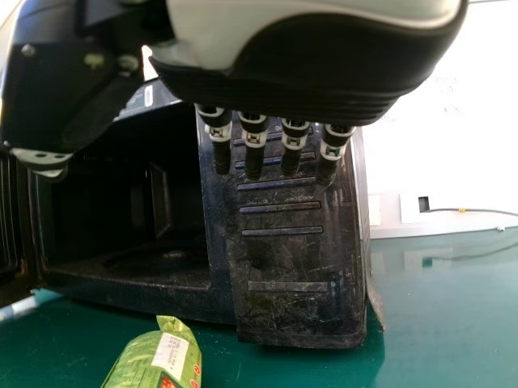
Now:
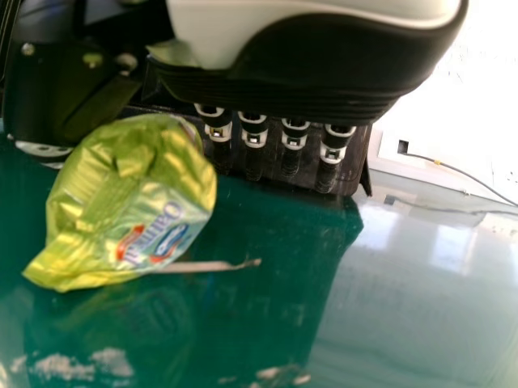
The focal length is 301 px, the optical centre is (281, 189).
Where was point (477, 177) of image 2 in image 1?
[507, 209]
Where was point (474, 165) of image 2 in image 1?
[500, 199]
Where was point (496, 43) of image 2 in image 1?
[483, 66]
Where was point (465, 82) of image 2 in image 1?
[466, 118]
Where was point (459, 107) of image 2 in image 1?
[467, 146]
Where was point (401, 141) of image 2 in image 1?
[420, 198]
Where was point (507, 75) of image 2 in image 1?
[504, 95]
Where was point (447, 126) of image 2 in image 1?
[462, 169]
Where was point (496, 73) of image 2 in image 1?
[493, 98]
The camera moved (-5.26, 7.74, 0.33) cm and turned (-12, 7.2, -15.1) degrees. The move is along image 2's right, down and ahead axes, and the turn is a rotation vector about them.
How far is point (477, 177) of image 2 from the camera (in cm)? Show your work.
Match in image 1: (507, 209)
Lens distortion: too large to triangulate
Estimated depth ≈ 69.3 cm
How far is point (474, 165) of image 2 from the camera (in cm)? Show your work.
Match in image 1: (500, 199)
Lens distortion: too large to triangulate
Estimated depth ≈ 69.0 cm
